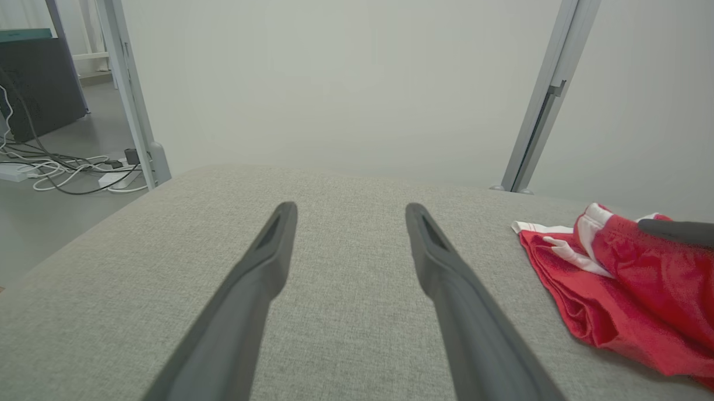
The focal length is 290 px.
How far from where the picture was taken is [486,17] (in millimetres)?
547

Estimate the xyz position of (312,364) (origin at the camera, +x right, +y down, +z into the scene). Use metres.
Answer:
(-0.029, 0.108, 0.190)

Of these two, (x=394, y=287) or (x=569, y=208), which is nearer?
(x=394, y=287)

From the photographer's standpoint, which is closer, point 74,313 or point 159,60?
point 74,313

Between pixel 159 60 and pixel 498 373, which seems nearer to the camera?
pixel 498 373

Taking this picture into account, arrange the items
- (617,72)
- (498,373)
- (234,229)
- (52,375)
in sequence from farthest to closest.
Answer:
(617,72)
(234,229)
(52,375)
(498,373)

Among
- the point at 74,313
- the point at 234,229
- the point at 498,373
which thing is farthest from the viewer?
the point at 234,229

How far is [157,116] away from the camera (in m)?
0.784

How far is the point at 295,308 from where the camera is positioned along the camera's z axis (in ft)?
0.734

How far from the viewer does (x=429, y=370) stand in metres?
0.188

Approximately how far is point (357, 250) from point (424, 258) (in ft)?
0.661

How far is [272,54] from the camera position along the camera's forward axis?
0.650 meters

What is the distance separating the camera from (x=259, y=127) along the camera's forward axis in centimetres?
74.8

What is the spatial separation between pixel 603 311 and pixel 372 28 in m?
0.608

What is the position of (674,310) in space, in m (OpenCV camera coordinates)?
(0.219, 0.076, 0.186)

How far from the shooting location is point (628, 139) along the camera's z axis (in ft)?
2.017

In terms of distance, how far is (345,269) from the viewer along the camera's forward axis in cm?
26.0

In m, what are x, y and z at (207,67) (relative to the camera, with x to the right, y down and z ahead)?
(-0.368, -0.328, 0.689)

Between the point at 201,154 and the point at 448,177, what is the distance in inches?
27.34

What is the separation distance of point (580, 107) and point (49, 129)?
7.628 ft

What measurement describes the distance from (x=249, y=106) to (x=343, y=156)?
0.891 feet

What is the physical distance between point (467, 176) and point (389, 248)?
51.4 centimetres

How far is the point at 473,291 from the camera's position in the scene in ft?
0.229
